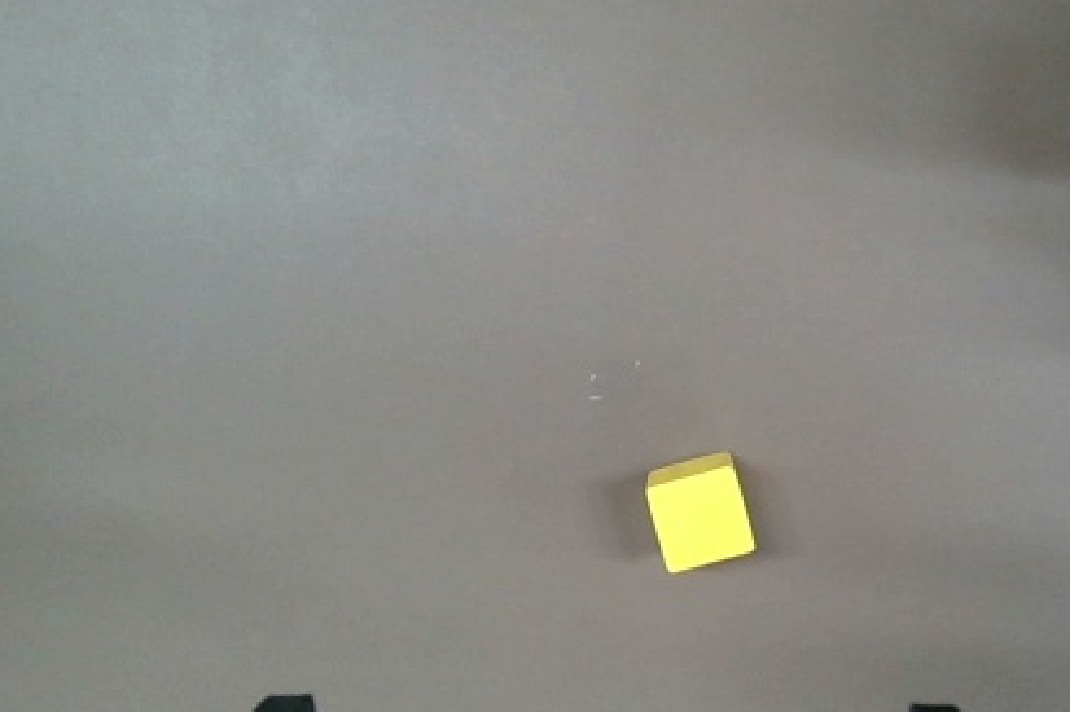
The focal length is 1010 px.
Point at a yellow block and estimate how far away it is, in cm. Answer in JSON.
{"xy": [695, 500], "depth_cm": 53.8}
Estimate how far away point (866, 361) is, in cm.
58.3
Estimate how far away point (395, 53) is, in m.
0.565
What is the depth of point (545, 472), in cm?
58.9
